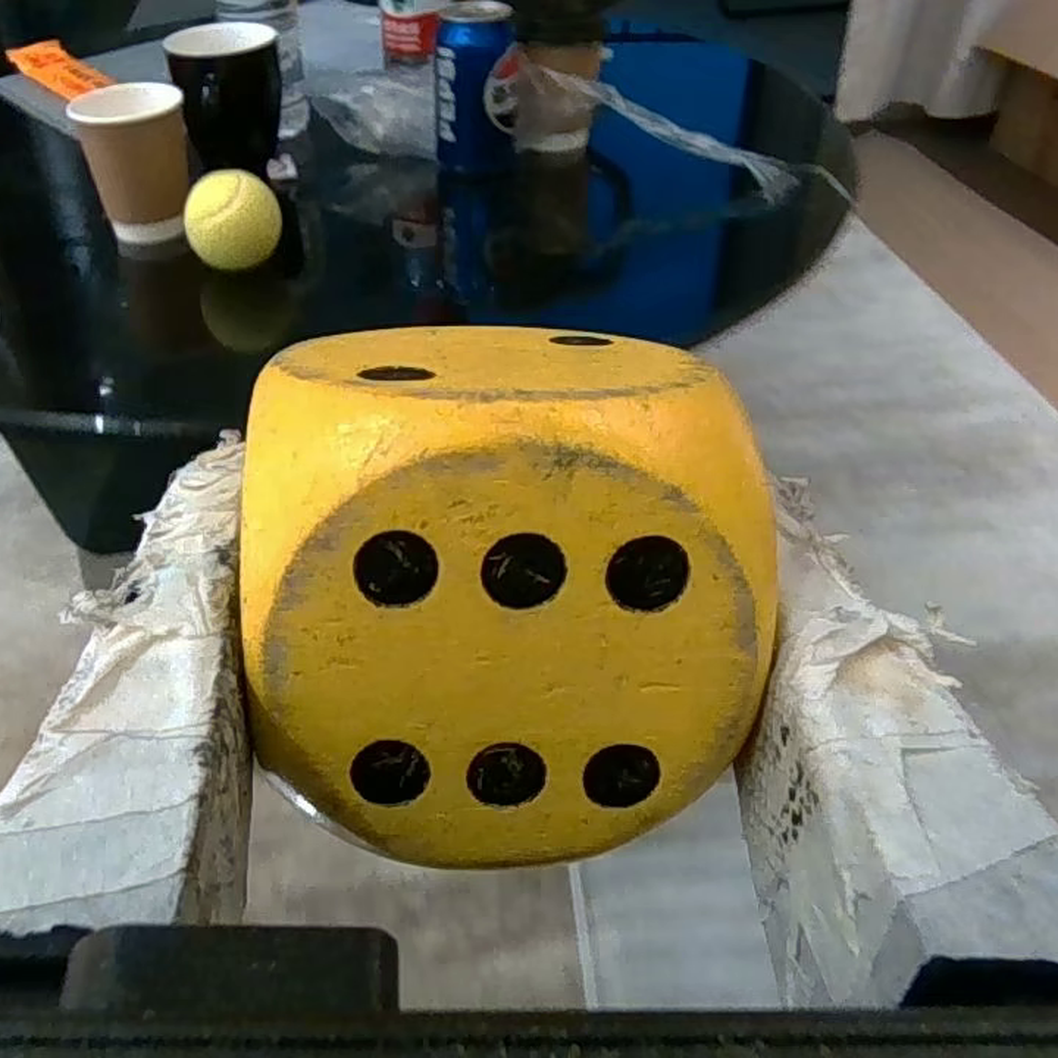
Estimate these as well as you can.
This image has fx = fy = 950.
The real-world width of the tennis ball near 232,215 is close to 6.4 cm.
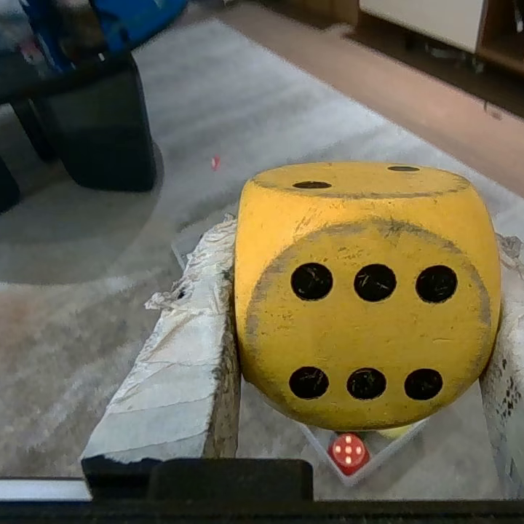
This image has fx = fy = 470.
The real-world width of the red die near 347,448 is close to 5.1 cm.
